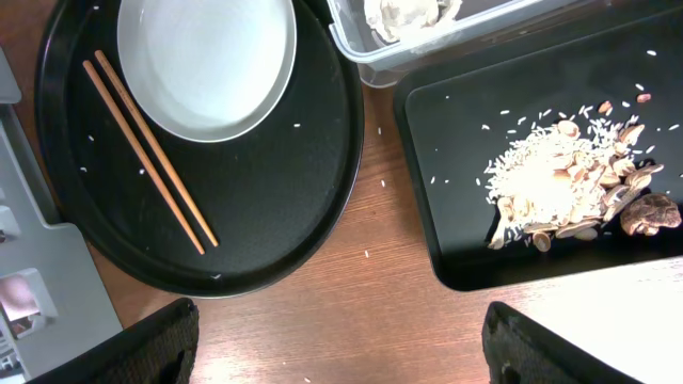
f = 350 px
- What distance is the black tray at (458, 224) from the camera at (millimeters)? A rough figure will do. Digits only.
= 318
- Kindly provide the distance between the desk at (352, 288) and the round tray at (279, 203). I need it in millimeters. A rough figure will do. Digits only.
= 115
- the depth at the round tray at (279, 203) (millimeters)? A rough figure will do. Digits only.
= 352
